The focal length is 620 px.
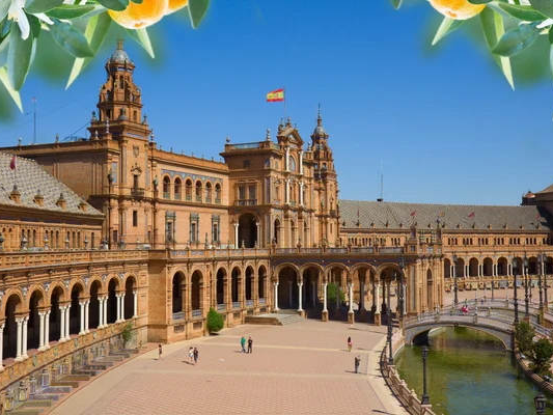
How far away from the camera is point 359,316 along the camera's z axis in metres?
74.2

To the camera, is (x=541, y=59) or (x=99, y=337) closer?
(x=541, y=59)

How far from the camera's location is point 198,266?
63016 mm

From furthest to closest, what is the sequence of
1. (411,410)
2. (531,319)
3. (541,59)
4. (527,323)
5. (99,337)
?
(531,319) → (527,323) → (99,337) → (411,410) → (541,59)

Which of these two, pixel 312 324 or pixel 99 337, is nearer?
pixel 99 337

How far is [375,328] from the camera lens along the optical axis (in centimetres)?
6694

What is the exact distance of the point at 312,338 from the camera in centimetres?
6007

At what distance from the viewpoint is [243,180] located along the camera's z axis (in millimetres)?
78213

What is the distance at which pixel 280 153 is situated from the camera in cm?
7900

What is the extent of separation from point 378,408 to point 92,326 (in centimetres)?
2639

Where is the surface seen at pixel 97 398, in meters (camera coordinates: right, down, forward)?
(-10.56, 11.26, 36.59)

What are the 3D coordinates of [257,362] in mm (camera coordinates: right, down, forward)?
(-1469, 12202, 48853)

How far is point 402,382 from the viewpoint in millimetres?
40390

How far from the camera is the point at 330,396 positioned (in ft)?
127

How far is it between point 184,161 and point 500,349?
39370 mm

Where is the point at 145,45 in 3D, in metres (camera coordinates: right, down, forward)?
(-0.54, -0.67, 2.56)

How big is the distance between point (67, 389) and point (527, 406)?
95.9 ft

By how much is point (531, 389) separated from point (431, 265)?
27.2 metres

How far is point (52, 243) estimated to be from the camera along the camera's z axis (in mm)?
50138

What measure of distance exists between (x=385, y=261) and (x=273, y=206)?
15.7m

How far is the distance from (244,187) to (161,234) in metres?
15.0

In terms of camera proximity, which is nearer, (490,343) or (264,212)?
(490,343)

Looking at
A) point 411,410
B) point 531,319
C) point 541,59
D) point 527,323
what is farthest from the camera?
point 531,319
